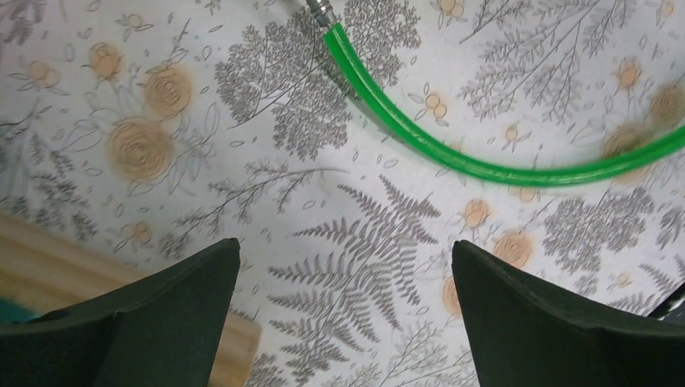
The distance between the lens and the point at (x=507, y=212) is 25.3 centimetres.
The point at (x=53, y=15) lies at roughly 21.9 centimetres from the camera.
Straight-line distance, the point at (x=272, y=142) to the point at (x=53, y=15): 14.4 centimetres.
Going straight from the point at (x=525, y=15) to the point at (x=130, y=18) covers 24.4 centimetres.
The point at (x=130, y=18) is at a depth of 22.2 centimetres.
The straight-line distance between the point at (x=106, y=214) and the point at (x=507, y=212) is 26.2 centimetres.
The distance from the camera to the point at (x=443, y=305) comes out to 25.9 centimetres.
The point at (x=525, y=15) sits 23.6 centimetres from the camera.
